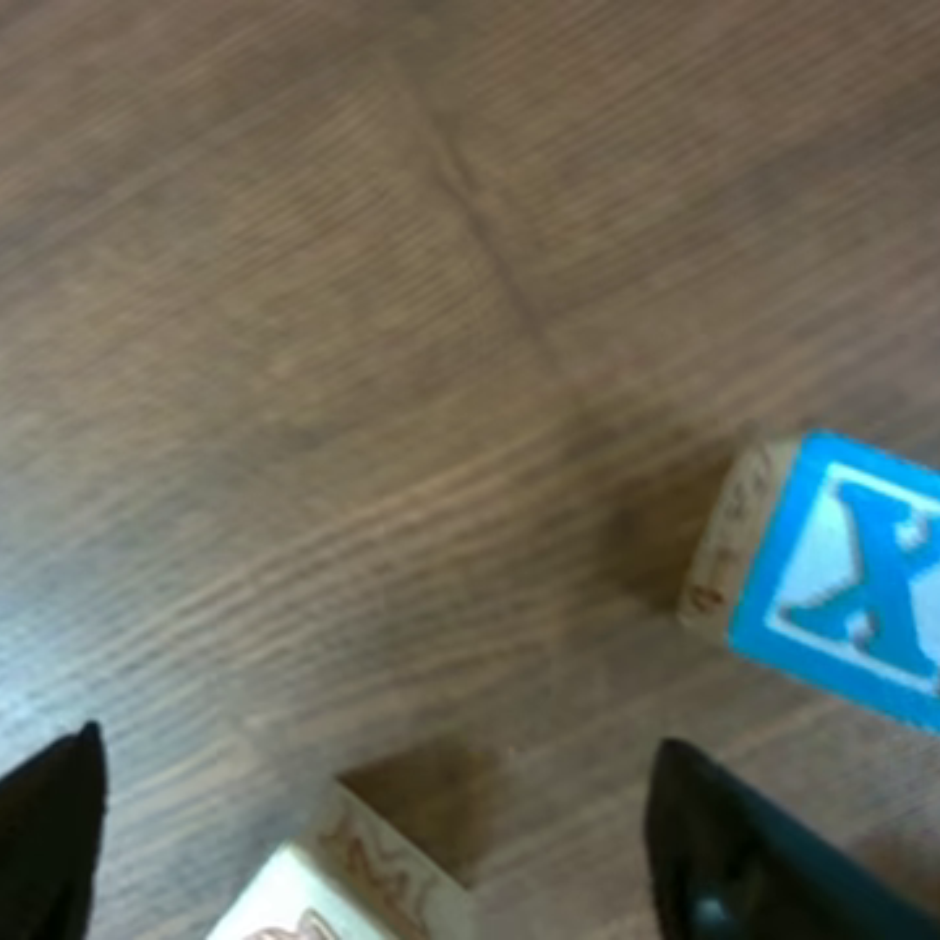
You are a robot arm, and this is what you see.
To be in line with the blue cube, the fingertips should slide 6.0 centimetres to the right.
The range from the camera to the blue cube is 10.4 centimetres.
